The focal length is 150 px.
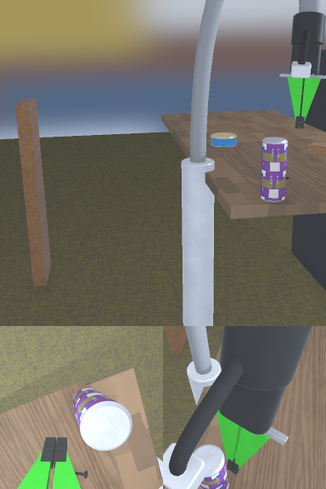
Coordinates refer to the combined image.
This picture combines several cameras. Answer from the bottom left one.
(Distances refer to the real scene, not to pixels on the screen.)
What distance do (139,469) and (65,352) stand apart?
2.767 ft

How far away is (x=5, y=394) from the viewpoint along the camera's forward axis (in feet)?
3.227

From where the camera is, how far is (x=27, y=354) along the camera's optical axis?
0.943 meters

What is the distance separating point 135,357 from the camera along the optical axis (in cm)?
103.1

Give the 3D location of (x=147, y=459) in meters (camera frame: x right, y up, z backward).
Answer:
(0.139, -0.110, -0.322)

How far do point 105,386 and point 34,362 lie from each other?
81.3 centimetres

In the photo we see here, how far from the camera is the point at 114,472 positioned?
0.319 meters

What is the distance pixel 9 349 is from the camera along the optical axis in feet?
3.028

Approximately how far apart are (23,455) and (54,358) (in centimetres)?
80.3

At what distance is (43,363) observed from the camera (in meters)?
0.968

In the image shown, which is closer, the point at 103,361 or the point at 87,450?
the point at 87,450

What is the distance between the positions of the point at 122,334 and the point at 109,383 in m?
0.860

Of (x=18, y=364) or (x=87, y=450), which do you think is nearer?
(x=87, y=450)

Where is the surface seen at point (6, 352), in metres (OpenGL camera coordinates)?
(-0.483, 0.355, -0.925)

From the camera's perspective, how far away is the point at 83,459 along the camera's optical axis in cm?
30.4

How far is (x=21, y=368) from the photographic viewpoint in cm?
95.7
